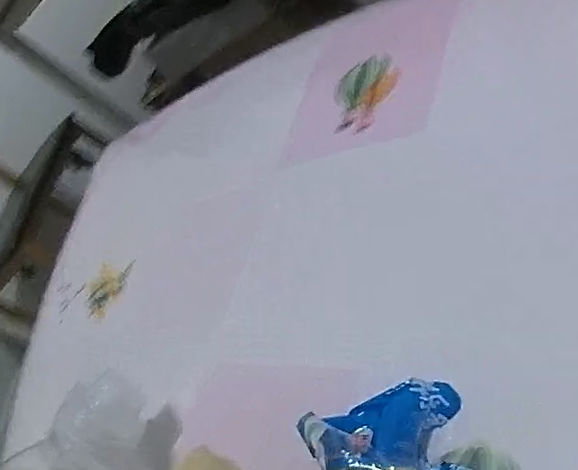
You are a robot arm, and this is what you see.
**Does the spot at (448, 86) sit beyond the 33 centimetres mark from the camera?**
No

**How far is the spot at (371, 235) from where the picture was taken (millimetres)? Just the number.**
217

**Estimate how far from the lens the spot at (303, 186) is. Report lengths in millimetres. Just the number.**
271

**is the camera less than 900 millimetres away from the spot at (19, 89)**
No

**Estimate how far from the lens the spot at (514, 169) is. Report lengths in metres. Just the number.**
0.185

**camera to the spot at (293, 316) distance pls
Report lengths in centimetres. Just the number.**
22.5

